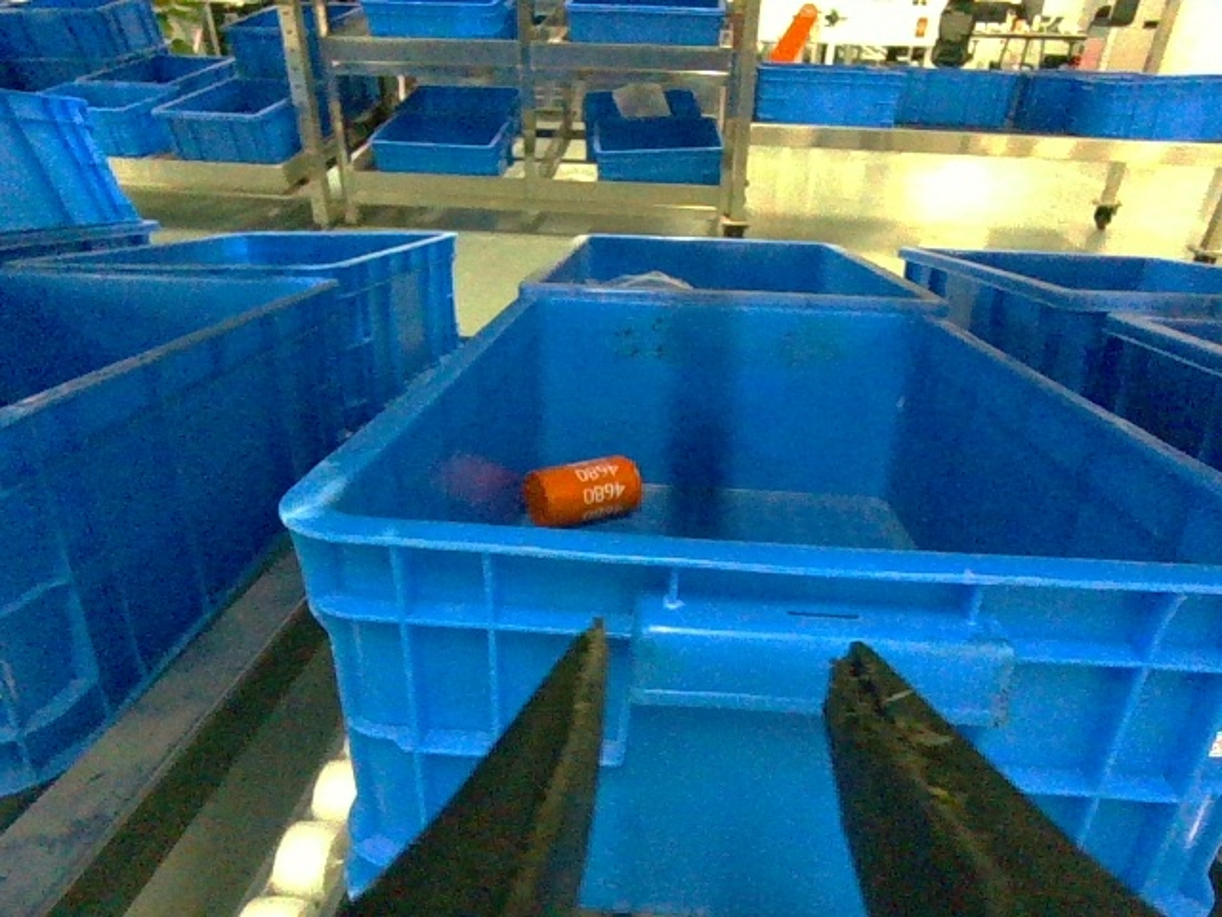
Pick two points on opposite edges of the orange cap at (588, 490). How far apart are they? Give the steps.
Actual size ≈ 8.8 cm
Edge pixels: (525, 503), (640, 481)
Size in the image = sqrt((640 - 525)^2 + (503 - 481)^2) = 117 px
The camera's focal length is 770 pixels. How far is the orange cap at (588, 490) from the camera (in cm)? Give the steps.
Depth = focal length * actual size / size in the image = 770 * 8.8 / 117 = 57.9 cm
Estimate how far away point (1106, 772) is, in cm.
22.9
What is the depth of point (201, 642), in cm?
40.2
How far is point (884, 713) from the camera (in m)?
0.083
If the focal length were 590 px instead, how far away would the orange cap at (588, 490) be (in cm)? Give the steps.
Depth = focal length * actual size / size in the image = 590 * 8.8 / 117 = 44.4 cm
